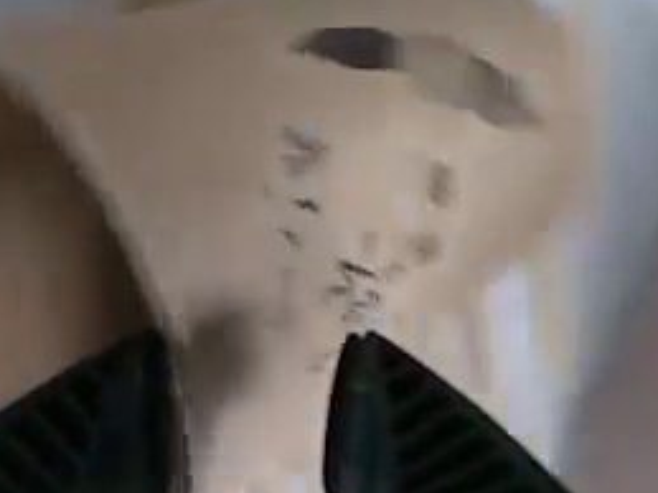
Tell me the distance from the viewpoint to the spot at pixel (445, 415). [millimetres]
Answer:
Estimated at 120 millimetres.
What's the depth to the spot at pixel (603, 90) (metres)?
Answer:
Estimated at 0.268 metres.
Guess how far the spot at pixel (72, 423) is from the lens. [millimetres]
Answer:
I'd estimate 118 millimetres.
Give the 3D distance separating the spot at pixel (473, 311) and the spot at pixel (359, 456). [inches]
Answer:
~4.9 inches
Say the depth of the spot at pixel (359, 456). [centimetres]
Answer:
Looks like 12.1 centimetres.
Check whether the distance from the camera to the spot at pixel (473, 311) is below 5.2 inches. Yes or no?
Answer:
No
